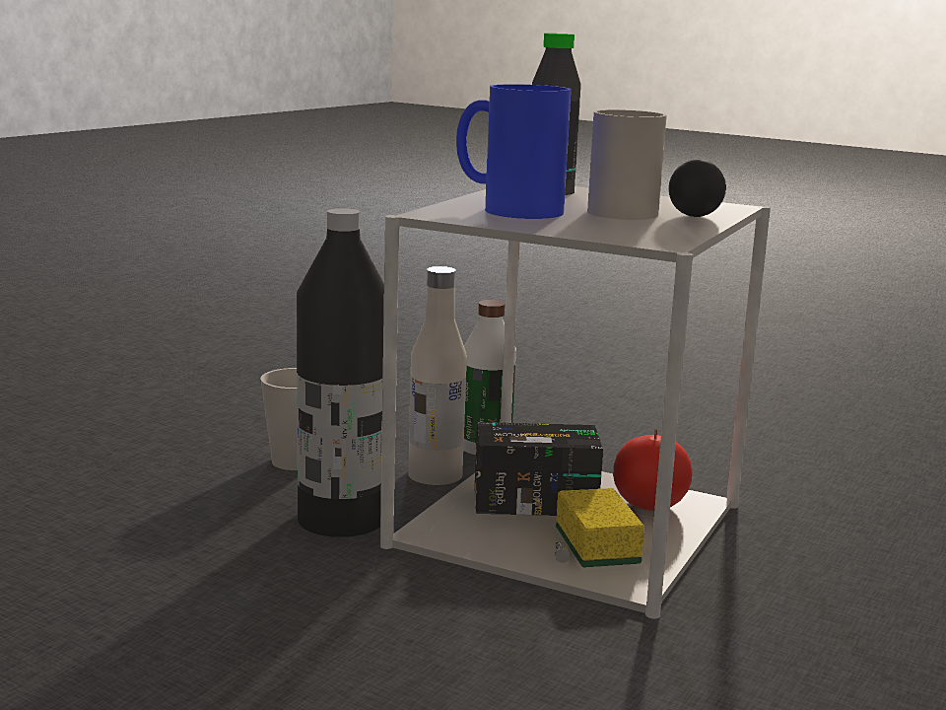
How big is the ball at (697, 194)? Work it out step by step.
Actual size ≈ 5.1 cm
Opposite edges: (697, 160), (697, 216)
Apparent size = 216 − 160 = 56 px
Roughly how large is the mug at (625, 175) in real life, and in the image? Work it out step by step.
Actual size ≈ 9.6 cm
Opposite edges: (623, 219), (630, 111)
Apparent size = √((630 − 623)² + (219 − 111)²) = 108 px
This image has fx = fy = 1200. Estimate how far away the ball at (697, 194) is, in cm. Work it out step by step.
Depth = focal length × actual size ÷ apparent size = 1200 × 5.1 ÷ 56 = 109.3 cm
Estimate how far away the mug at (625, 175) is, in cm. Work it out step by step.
Depth = focal length × actual size ÷ apparent size = 1200 × 9.6 ÷ 108 = 106.7 cm
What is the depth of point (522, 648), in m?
0.98
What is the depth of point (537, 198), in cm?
107.1
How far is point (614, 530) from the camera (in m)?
1.10
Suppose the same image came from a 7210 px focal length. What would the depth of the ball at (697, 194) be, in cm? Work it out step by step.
Depth = focal length × actual size ÷ apparent size = 7210 × 5.1 ÷ 56 = 656.6 cm
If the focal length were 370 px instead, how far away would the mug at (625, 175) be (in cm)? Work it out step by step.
Depth = focal length × actual size ÷ apparent size = 370 × 9.6 ÷ 108 = 32.9 cm
